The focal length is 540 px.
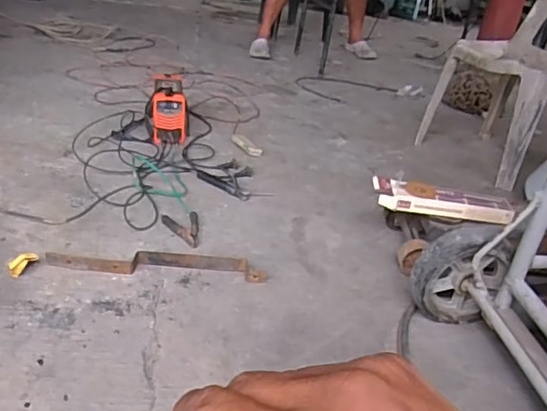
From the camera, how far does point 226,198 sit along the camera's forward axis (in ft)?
5.459

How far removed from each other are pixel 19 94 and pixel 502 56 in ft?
6.084

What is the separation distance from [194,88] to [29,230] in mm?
1336

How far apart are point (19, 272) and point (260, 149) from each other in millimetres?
1030

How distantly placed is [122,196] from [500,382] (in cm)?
109.1

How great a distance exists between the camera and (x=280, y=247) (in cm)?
145.9

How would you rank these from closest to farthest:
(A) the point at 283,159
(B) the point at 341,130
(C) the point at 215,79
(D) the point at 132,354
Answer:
(D) the point at 132,354
(A) the point at 283,159
(B) the point at 341,130
(C) the point at 215,79

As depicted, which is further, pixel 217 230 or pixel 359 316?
pixel 217 230

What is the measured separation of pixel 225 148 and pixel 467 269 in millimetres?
1053

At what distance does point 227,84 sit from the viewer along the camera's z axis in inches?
103.84

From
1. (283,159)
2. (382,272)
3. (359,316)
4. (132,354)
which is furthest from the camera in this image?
(283,159)

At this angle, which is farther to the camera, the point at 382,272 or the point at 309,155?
the point at 309,155

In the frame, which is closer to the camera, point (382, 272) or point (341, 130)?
point (382, 272)

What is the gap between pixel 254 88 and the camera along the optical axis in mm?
2683

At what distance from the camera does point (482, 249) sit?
1120 millimetres

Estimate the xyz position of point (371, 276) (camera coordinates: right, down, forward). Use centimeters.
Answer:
(25.2, 18.2, 140.2)

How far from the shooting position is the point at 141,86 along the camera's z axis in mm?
2546

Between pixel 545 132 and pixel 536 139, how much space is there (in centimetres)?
4.3

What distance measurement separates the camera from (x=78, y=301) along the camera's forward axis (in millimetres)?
1166

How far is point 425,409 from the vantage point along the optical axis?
18.3 cm

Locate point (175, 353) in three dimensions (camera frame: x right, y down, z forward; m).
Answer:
(-0.197, 0.296, 1.068)

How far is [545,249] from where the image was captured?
4.761ft

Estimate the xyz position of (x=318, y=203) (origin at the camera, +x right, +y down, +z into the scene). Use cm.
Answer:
(13.8, -0.7, 170.8)
